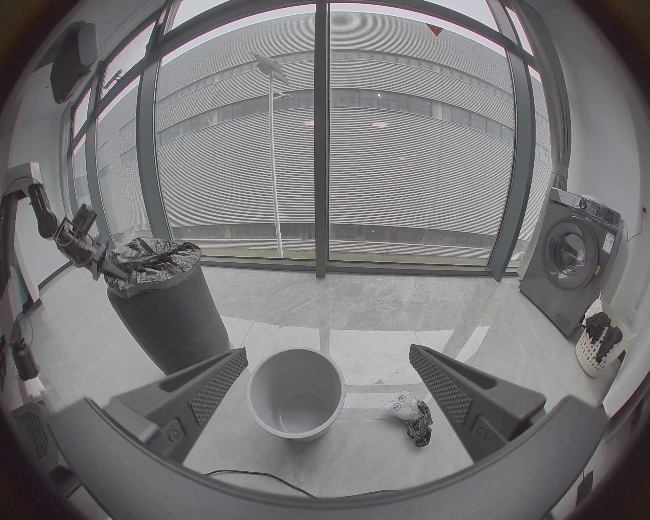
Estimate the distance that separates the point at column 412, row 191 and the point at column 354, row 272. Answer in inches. 24.0 inches
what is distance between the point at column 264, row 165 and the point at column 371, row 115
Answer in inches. 27.0 inches
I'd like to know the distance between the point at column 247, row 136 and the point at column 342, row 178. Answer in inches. 25.4 inches
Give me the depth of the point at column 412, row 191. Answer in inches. 37.1 inches
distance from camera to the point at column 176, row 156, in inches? 37.1 inches
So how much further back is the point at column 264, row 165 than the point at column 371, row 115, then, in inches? 7.0 inches
